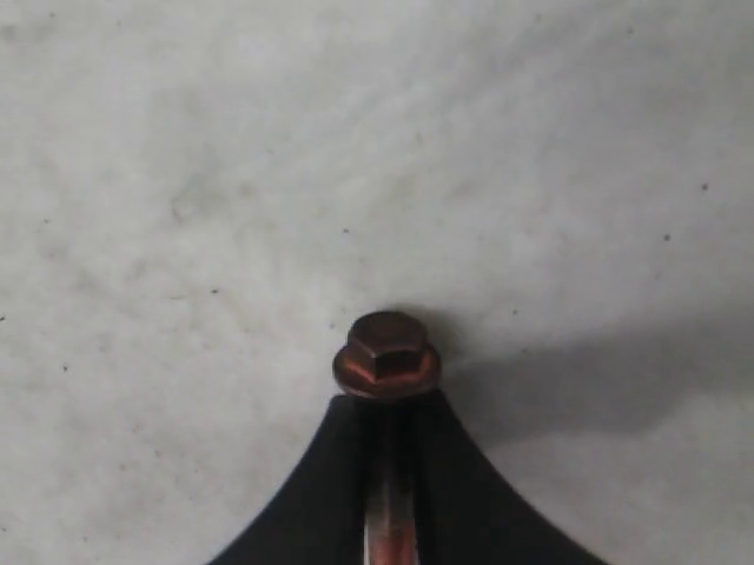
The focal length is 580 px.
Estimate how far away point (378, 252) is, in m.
0.110
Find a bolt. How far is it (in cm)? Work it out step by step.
Pixel: (389, 361)
Edge pixels: (336, 356), (438, 356)
Size in pixels = 438 - 336 = 102 px
Real size ≈ 1.9 cm
Distance from the camera = focal length × real size / size in pixels = 580 × 1.9 / 102 = 10.8 cm
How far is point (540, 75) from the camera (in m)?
0.094
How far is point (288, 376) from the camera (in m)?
0.124
